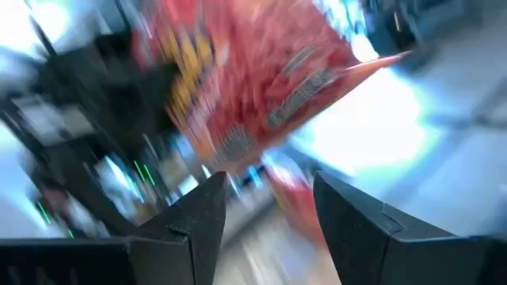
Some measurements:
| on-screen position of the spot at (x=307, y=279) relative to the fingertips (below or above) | Below. |
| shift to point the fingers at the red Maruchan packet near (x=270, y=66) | Left by 2 mm, up by 47 mm. |
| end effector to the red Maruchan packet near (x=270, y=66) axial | 27 mm. |
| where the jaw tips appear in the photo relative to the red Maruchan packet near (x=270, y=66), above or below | Below. |
